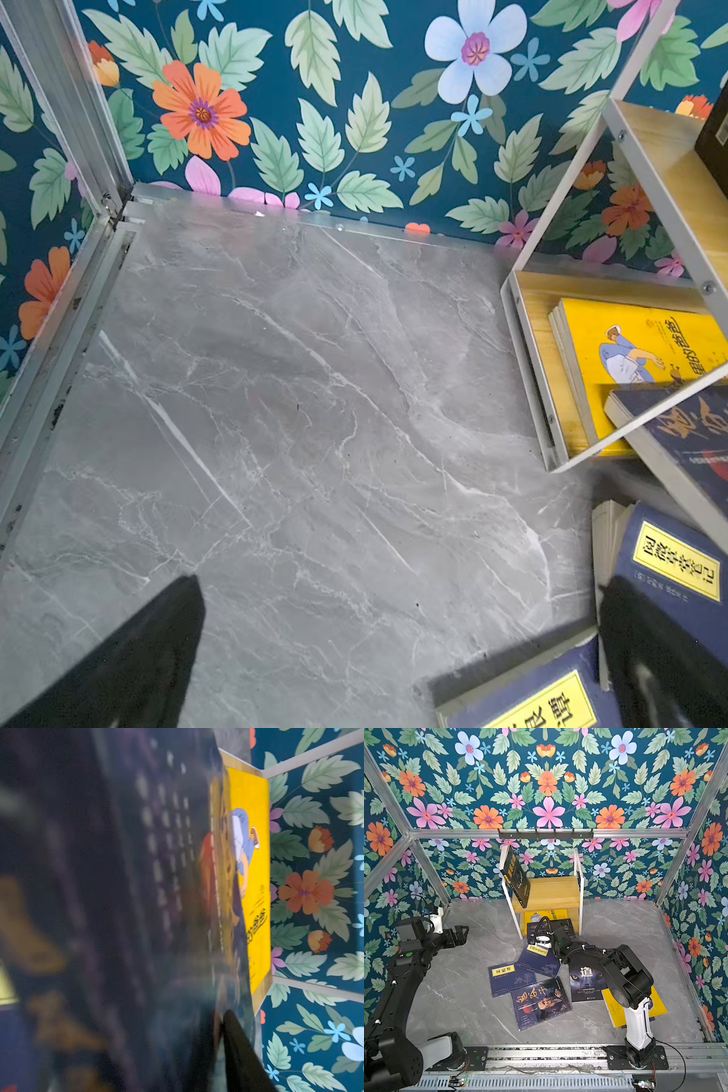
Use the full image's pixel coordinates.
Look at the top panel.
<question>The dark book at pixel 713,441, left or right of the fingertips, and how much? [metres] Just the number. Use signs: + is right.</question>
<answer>+0.249</answer>
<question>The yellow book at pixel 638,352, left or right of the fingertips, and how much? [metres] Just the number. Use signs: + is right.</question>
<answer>+0.236</answer>
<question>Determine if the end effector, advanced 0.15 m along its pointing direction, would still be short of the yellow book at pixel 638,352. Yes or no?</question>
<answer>Yes.</answer>
